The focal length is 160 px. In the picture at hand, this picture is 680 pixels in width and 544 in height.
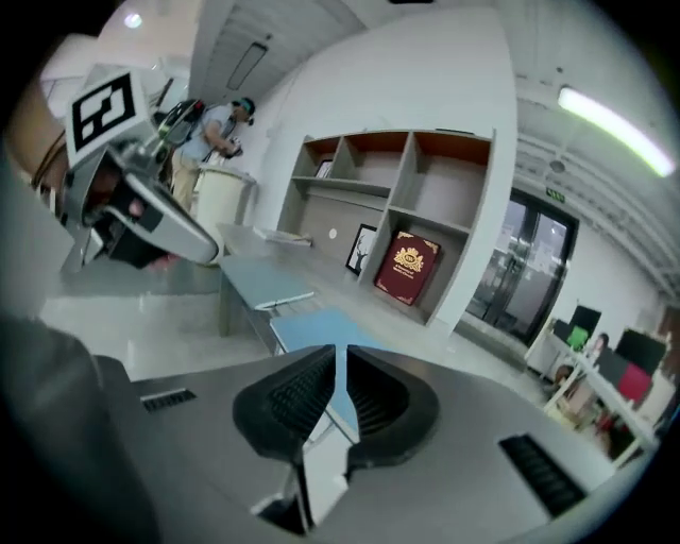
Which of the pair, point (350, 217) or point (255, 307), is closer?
point (255, 307)

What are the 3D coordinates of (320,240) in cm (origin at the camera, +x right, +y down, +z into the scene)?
(-10.5, -15.3, 83.4)

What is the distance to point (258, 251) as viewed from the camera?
50.2 cm

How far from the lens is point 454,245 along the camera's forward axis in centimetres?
45.3

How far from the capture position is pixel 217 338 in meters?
0.820

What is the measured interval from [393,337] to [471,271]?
34.8cm

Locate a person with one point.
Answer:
(219,133)

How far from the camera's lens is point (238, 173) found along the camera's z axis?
92.2 cm

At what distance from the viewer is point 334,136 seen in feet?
1.957

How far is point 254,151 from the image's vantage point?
1.568 metres

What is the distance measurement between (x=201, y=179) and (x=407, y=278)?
1.484 meters

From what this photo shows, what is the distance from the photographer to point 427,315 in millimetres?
481

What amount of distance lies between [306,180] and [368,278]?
580 millimetres

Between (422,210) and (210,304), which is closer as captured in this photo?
(422,210)

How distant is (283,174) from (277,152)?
0.331 m

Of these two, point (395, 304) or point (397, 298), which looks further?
point (397, 298)

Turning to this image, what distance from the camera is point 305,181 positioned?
768 millimetres

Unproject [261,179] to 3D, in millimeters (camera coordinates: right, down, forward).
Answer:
(-756, -875, 1339)

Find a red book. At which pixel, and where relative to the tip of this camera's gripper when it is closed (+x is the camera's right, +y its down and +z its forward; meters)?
(409,268), offset (0.237, -0.057, 0.400)
